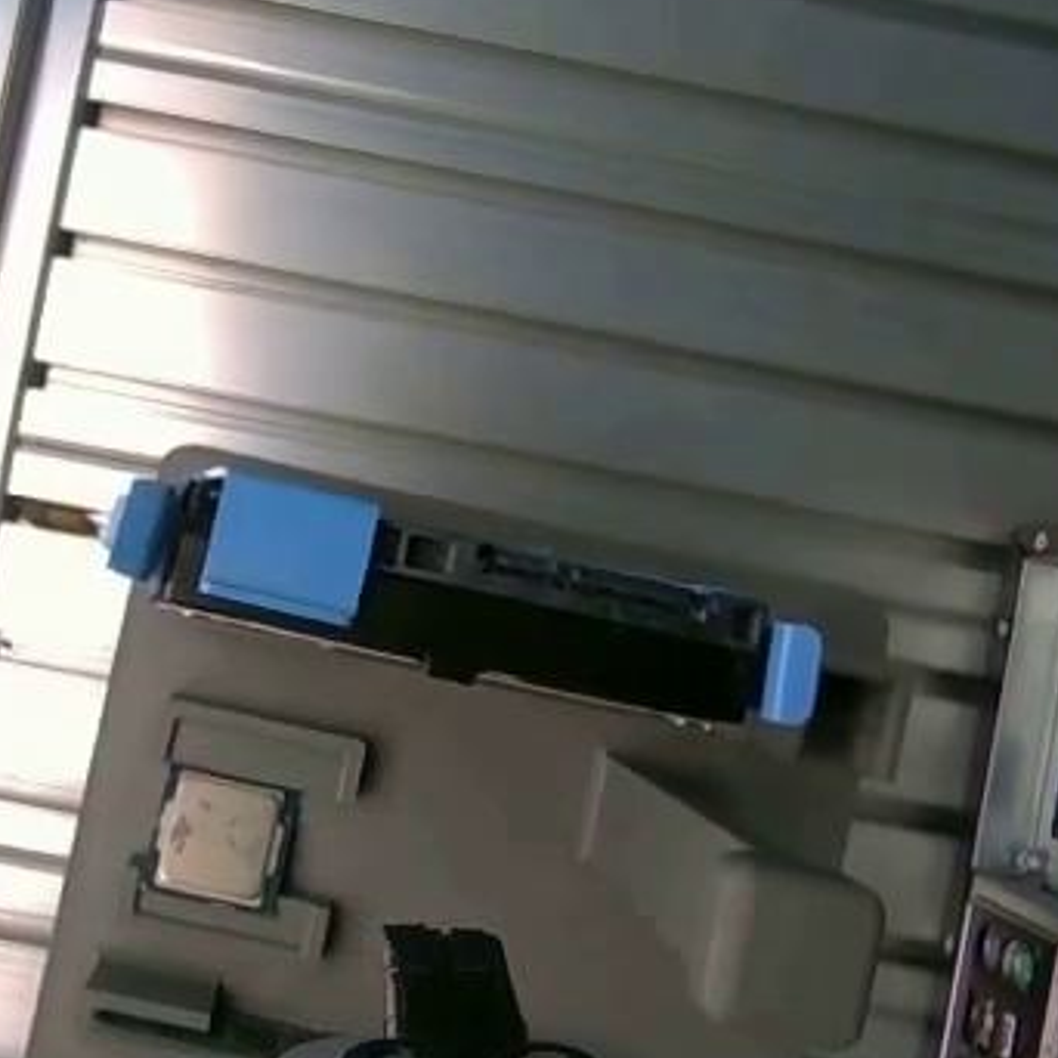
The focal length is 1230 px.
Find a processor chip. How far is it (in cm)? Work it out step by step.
Pixel: (218, 849)
Edges: (158, 827), (280, 851)
Size in pixels = √((280 - 158)² + (851 - 827)²) = 124 px
Actual size ≈ 3.4 cm
Depth = focal length × actual size / size in pixels = 1230 × 3.4 / 124 = 33.7 cm
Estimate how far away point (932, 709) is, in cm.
36.3
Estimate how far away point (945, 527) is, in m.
0.365
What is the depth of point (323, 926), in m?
0.337
